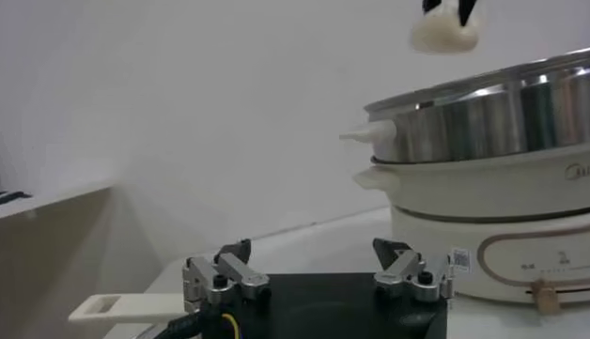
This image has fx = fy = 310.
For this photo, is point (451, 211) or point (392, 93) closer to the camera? point (451, 211)
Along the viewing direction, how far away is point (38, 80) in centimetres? about 66.9 cm
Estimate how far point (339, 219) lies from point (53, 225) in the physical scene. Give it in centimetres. about 66.8 cm
